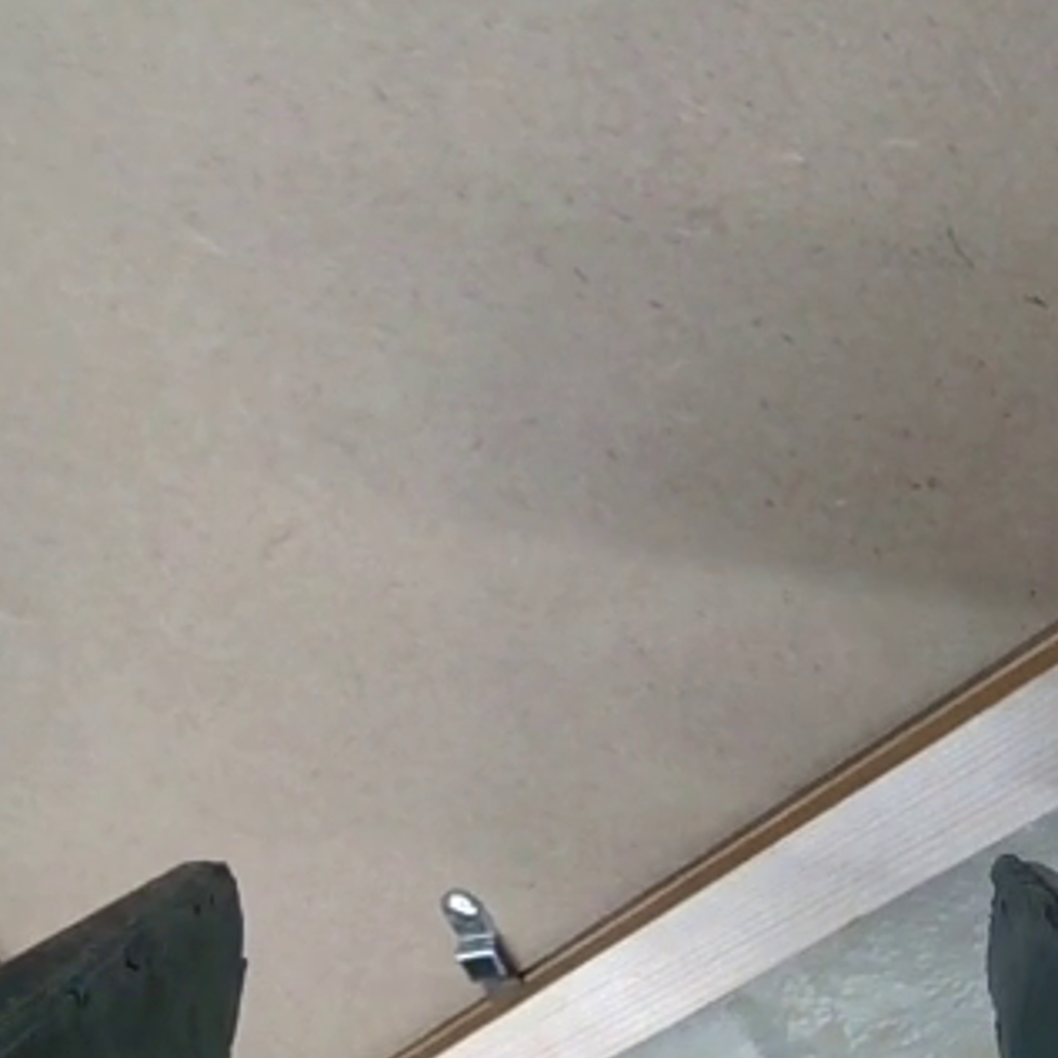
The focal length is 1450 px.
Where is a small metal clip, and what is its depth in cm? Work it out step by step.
Position in the image: (478, 942)
Edge pixels: (450, 891), (500, 990)
Size in the image = sqrt((500 - 450)**2 + (990 - 891)**2) = 111 px
Actual size ~ 1.8 cm
Depth = focal length * actual size / size in the image = 1450 * 1.8 / 111 = 23.5 cm
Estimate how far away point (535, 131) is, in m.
0.173
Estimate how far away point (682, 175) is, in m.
0.169
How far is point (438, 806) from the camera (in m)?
0.233
